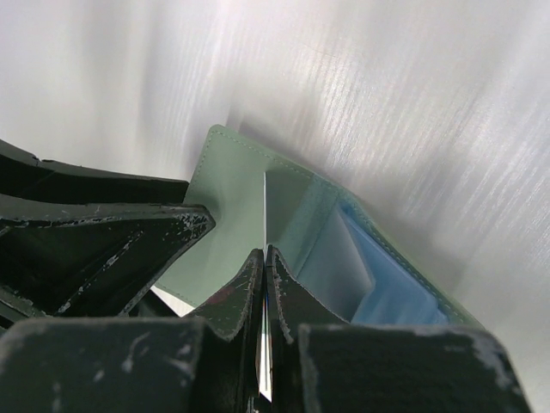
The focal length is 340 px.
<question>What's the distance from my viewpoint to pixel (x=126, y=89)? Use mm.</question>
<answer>Around 247 millimeters.</answer>
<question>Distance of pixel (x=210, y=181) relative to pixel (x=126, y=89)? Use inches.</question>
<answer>Straight line: 4.9 inches.</answer>
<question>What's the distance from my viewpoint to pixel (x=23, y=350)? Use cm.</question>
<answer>About 3.2 centimeters.</answer>
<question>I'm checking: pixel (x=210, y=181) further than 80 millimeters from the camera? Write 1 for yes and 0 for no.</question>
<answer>1</answer>
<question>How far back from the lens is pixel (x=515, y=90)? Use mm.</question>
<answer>Estimated at 118 millimeters.</answer>
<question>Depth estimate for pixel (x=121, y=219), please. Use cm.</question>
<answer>Roughly 14.8 centimeters.</answer>
